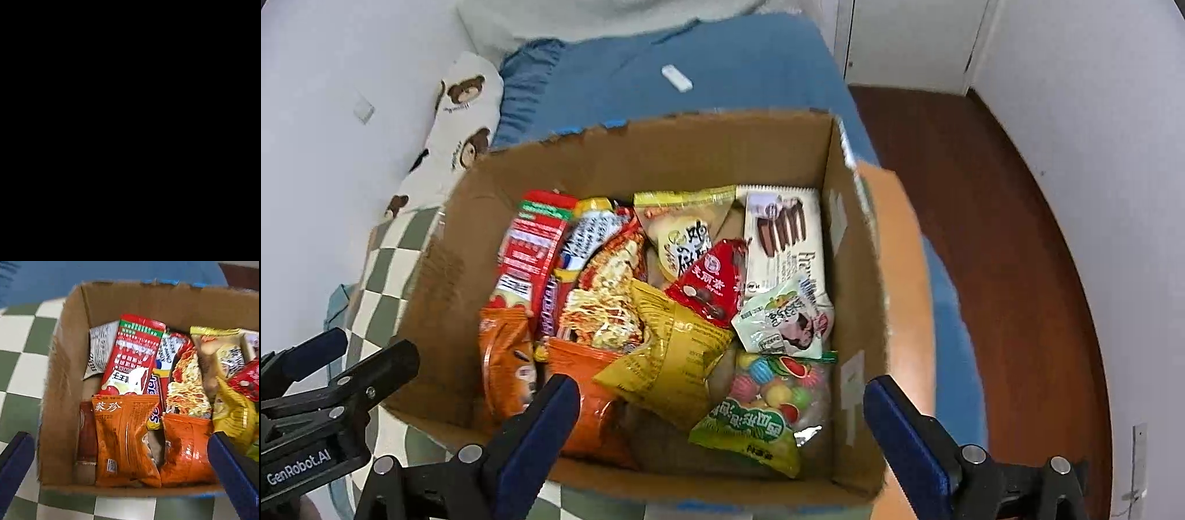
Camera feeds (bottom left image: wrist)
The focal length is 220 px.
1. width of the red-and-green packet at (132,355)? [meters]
0.057 m.
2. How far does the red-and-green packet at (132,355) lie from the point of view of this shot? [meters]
0.277 m.
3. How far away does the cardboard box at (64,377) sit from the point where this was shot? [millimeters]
249 mm.
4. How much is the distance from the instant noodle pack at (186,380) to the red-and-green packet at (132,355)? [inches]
3.0 in.
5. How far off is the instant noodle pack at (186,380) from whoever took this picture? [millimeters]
278 mm.
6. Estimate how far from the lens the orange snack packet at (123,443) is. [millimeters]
226 mm.
